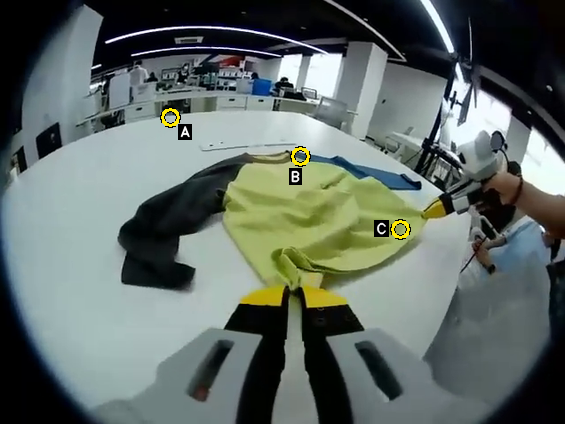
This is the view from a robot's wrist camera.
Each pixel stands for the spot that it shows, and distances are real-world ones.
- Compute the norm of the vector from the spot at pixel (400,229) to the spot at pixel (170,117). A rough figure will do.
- 1017 mm
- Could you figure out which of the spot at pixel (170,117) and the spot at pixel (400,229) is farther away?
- the spot at pixel (170,117)
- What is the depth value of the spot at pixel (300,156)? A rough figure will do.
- 467 mm
